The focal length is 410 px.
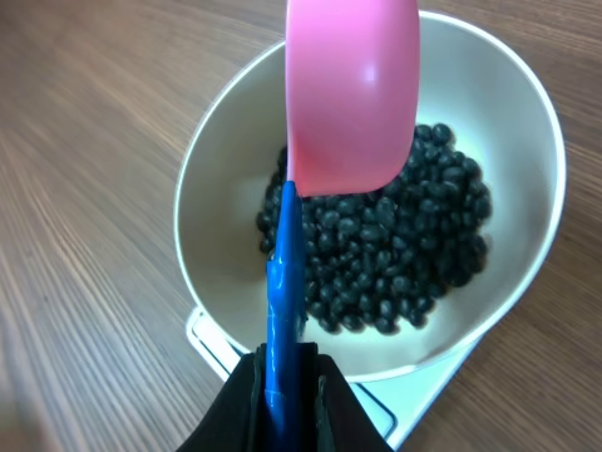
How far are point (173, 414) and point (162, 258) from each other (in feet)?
0.396

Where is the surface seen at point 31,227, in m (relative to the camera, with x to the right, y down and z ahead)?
(-0.285, 0.002, 0.419)

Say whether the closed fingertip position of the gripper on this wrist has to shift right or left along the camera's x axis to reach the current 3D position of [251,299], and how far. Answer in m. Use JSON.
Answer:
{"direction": "left", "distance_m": 0.023}

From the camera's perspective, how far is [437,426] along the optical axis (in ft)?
0.726

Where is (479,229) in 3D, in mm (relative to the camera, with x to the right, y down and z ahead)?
(88, 2, 203)

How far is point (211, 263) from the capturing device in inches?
8.11

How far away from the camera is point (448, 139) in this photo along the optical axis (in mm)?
219

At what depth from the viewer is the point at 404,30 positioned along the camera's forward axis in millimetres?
109

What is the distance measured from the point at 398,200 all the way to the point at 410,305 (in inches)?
2.08

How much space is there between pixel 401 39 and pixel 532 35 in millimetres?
214

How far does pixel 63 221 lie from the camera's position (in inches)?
15.77

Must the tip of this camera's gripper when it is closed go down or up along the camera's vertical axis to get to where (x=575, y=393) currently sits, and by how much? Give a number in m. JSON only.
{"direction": "down", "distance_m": 0.048}

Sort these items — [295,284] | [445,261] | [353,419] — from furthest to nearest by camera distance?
[445,261] → [295,284] → [353,419]

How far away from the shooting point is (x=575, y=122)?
0.787ft

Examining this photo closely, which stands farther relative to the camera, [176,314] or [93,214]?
[93,214]

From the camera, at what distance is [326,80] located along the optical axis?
4.23 inches

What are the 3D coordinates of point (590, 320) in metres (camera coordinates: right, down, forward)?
(0.147, 0.048, 0.209)

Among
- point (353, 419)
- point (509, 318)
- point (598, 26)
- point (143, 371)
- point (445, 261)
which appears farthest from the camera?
point (143, 371)

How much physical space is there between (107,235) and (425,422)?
0.302m

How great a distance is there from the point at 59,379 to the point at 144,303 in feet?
0.349

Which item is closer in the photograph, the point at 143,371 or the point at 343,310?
the point at 343,310

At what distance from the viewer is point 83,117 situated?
1.442ft

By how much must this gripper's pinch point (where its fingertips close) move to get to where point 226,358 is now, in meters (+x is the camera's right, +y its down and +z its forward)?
(-0.046, 0.052, 0.170)

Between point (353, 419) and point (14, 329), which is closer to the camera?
point (353, 419)

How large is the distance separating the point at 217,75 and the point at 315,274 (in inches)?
9.50

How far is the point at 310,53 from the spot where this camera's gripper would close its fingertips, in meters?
0.081

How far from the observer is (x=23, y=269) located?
0.404m
